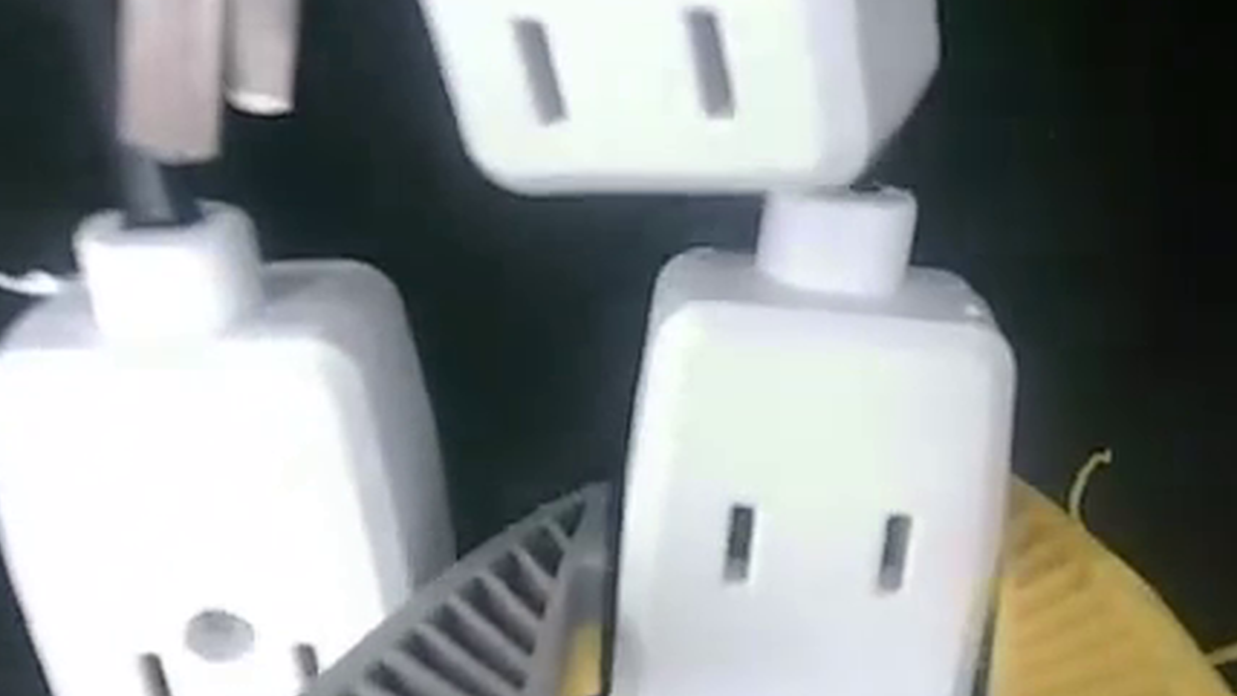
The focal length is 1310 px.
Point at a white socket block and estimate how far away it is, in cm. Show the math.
Position in the image: (822, 405)
Edge pixels: (626, 511), (998, 541)
Span in pixels = √((998 − 626)² + (541 − 511)²) = 373 px
Physical span ≈ 2.9 cm
Depth = focal length × physical span / span in pixels = 1310 × 2.9 / 373 = 10.2 cm
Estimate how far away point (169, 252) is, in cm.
9.2
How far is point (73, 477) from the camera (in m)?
0.10
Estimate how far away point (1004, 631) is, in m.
0.11
